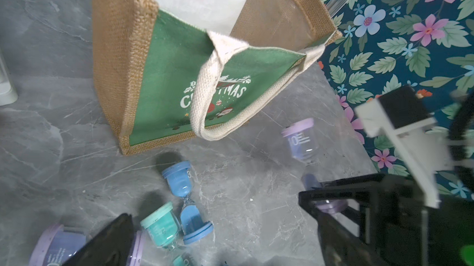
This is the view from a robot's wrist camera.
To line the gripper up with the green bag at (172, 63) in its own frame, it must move 2.1 inches up.
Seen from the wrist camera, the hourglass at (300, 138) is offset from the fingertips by 3.3 inches right.
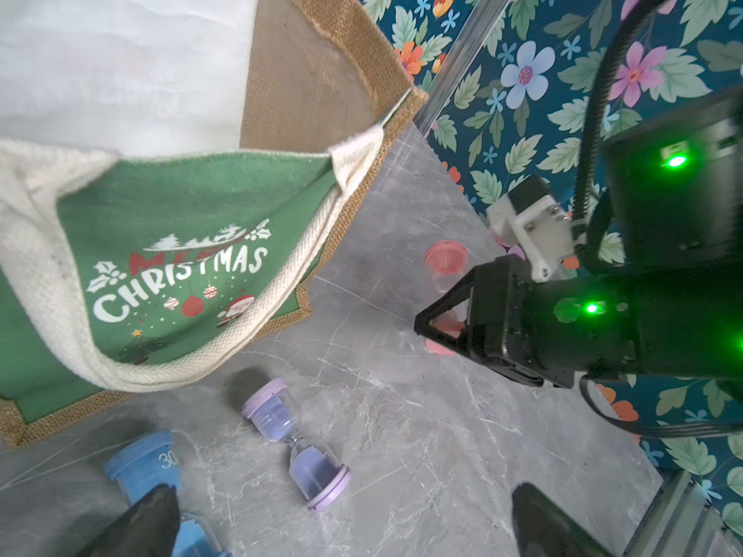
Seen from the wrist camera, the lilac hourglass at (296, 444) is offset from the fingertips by 1.9 inches left.
